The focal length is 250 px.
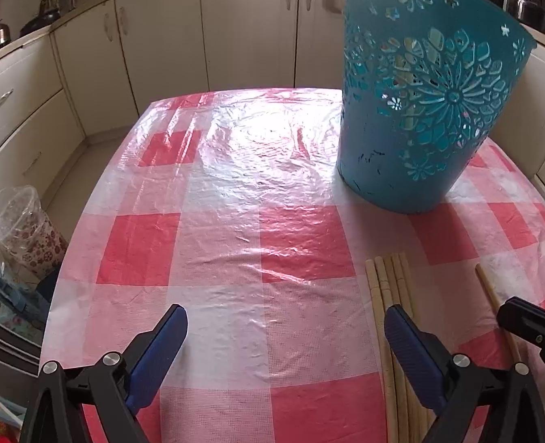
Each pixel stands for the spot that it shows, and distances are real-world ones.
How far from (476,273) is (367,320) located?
9.8 centimetres

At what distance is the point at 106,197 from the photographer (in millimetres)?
171

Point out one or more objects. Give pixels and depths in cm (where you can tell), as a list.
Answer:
- chopstick (493,294): 11.9 cm
- plastic-lined bin (26,229)

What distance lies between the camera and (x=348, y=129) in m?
0.161

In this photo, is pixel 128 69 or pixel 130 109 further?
pixel 130 109

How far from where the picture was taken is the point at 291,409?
3.52 inches

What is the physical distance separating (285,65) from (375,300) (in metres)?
1.038

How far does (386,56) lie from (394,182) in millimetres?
84

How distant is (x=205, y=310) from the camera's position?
12.2 cm

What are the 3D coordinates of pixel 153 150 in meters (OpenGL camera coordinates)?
(-0.113, 0.068, -0.212)

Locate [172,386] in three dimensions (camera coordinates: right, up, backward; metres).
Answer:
(-0.049, -0.078, -0.094)

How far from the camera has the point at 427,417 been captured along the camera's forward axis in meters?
0.077

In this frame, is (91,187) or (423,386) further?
(91,187)

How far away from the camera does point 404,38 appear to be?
3.37 inches

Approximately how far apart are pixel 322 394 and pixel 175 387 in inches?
2.74

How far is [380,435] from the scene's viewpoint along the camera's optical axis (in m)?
0.076

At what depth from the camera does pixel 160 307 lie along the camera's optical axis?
0.399 ft

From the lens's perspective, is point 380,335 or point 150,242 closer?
point 380,335
